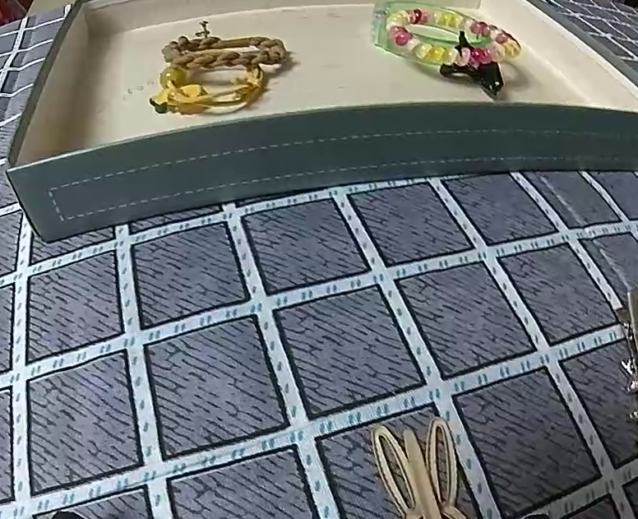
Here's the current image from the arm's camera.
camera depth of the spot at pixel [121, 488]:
0.11 m
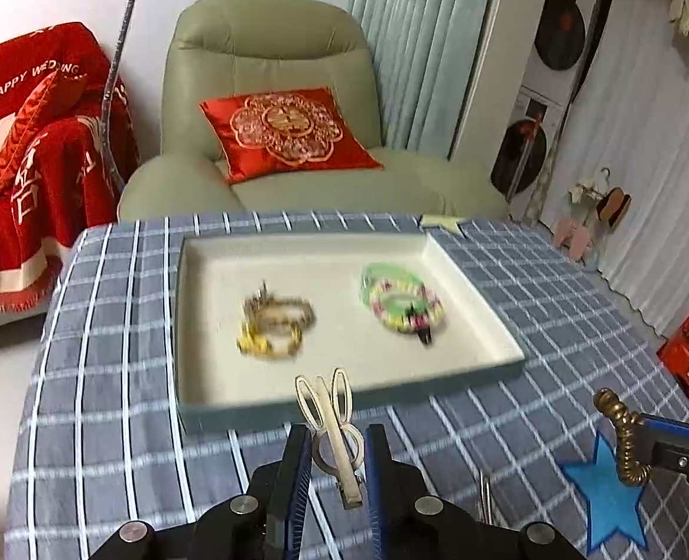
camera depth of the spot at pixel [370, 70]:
1.28 m
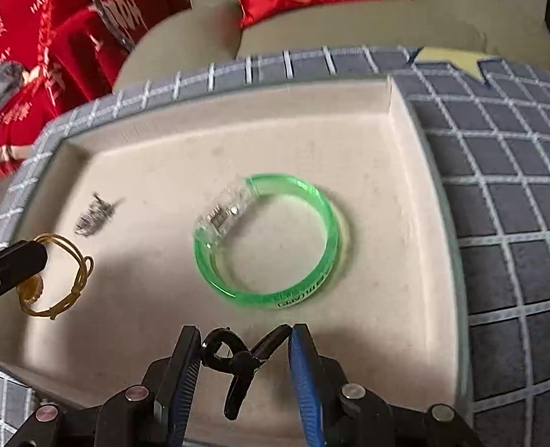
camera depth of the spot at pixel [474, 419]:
0.10 m
